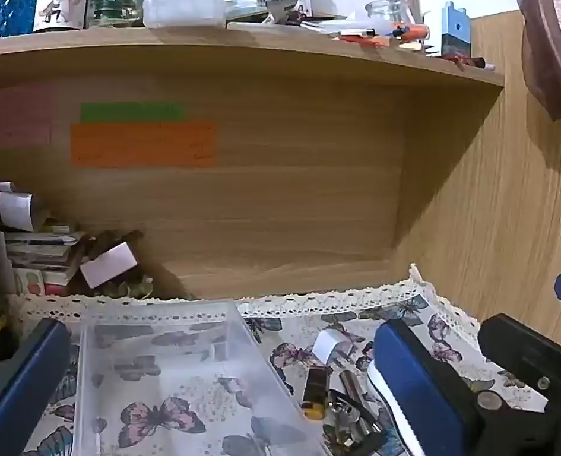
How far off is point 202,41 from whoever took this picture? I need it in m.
around 0.260 m
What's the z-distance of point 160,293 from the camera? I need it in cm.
around 53.3 cm
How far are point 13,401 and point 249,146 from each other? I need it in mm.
around 482 mm
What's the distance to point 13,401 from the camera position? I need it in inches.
around 2.3 in
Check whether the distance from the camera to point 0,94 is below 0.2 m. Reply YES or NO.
NO
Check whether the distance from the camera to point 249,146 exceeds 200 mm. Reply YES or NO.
YES
